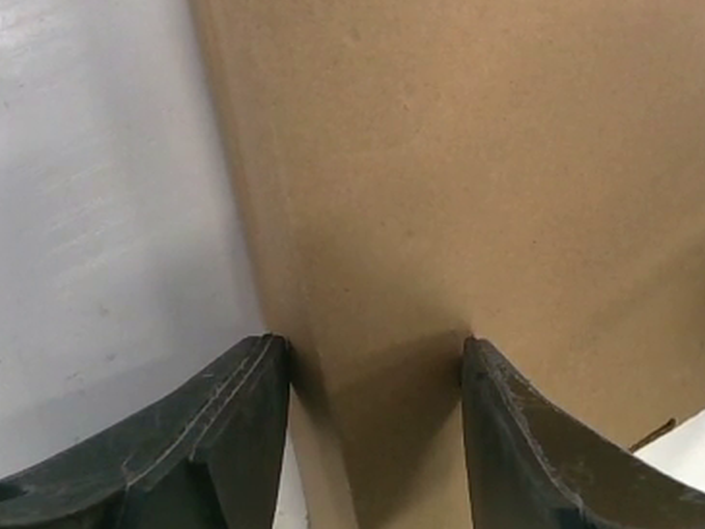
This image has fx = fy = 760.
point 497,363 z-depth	12.2 cm.
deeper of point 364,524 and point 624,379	Point 624,379.
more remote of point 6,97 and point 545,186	Point 545,186.
